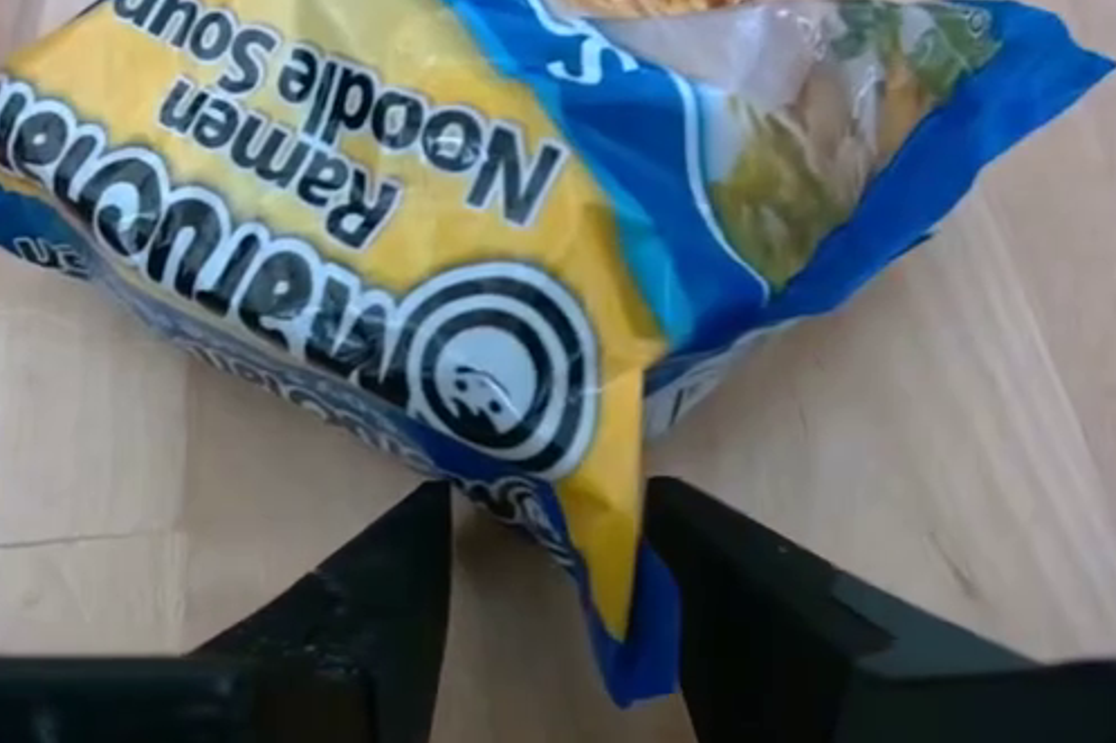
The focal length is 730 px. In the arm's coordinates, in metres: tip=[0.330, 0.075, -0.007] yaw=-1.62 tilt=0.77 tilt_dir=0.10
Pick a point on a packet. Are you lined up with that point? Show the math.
Packet: at (468, 203)
Spot straight below the gripper: (545, 508)
Offset right in the image ≈ -0.003 m
Offset up in the image ≈ 0.020 m
Image right, in the arm's axes = (cos(yaw), sin(yaw)) = (cos(-1.62), sin(-1.62)) = (-0.049, -0.999)
Image up, in the arm's axes = (-sin(yaw), cos(yaw)) = (0.999, -0.049)
Move = offset right * image right + offset up * image up = -0.003 * (-0.049, -0.999) + 0.020 * (0.999, -0.049) = (0.020, 0.002) m
Goal = tip + move = (0.330, 0.075) + (0.020, 0.002) = (0.350, 0.077) m
Length of the move = sqrt(0.020^2 + 0.002^2) = 0.02010 m
Lined up (within 0.02 m)? 0.02010 >= 0.02, so no
